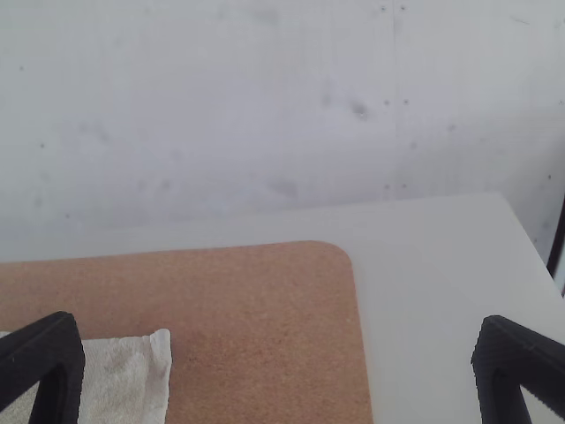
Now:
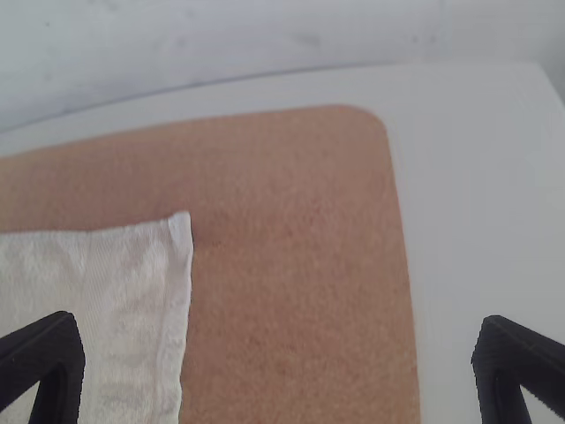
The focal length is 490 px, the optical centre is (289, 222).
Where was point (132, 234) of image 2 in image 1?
[116, 345]
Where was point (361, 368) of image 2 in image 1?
out of view
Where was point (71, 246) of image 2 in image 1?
hidden
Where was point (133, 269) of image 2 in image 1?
[116, 376]
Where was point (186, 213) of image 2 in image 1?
[167, 330]
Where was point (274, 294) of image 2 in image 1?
[244, 403]
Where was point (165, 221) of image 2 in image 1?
[147, 336]
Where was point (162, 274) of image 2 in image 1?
[143, 381]
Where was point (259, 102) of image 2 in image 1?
[237, 238]
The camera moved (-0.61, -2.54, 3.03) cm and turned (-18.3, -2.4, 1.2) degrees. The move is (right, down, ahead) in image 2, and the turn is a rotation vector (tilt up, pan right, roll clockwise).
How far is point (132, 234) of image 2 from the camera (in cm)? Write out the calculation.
In image 1: (116, 345)
Lens distortion: too large to triangulate
Estimated depth ≈ 35.1 cm
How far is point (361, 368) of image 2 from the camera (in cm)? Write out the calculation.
In image 1: out of view, so can't triangulate
Estimated depth ≈ 26.6 cm
